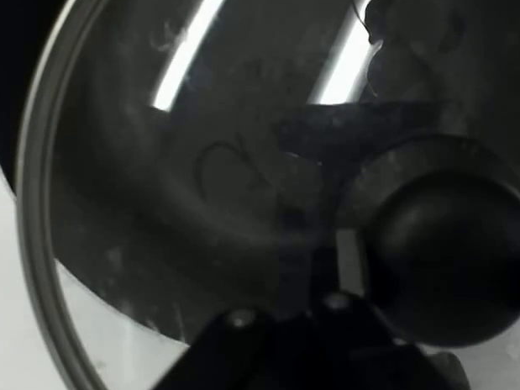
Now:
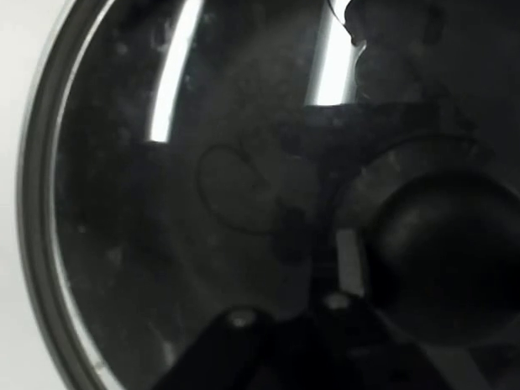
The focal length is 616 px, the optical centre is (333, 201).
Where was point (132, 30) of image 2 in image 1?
moved
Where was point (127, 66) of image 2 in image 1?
moved
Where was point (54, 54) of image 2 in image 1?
moved
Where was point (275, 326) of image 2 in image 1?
on the gripper
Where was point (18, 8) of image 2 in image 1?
out of view
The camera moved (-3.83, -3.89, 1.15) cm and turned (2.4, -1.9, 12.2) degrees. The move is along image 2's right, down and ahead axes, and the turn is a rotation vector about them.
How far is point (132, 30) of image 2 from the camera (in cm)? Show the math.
In image 1: it moved, so can't triangulate
Depth by eye ~ 20.4 cm
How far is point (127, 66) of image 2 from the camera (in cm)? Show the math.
In image 1: it moved, so can't triangulate
Depth by eye ~ 20.6 cm
